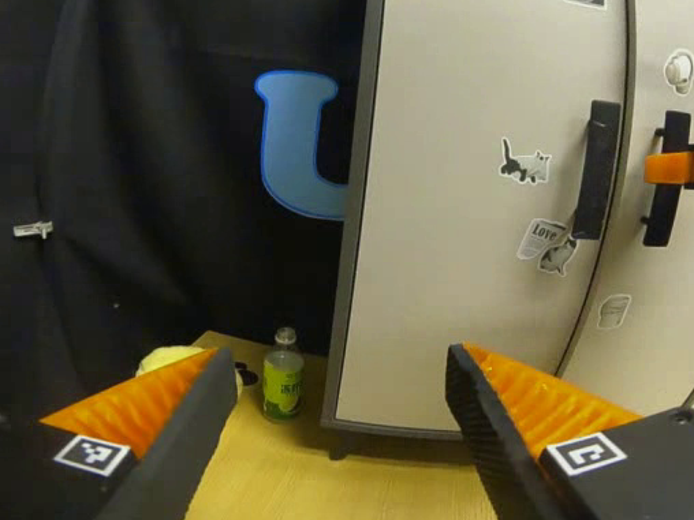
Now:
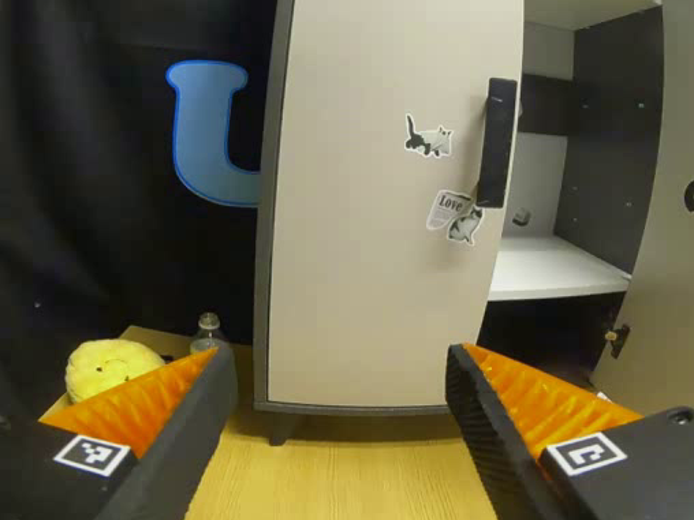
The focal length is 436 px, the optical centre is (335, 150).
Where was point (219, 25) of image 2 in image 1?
[309, 35]
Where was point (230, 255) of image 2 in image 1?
[318, 268]
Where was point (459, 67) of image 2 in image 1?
[558, 87]
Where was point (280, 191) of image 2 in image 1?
[366, 206]
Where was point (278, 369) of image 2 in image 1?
[346, 385]
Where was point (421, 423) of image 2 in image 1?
hidden
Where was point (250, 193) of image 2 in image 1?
[338, 206]
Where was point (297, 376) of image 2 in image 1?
[370, 395]
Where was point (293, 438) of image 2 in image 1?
[353, 454]
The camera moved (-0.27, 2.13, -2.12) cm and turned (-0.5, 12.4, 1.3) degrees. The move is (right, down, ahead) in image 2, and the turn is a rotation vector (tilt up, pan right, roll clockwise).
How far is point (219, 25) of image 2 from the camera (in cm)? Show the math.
Match in image 1: (309, 35)
Lens distortion: too large to triangulate
Depth by eye ≈ 79.2 cm
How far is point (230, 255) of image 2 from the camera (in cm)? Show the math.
Match in image 1: (318, 268)
Lens distortion: too large to triangulate
Depth by eye ≈ 83.4 cm
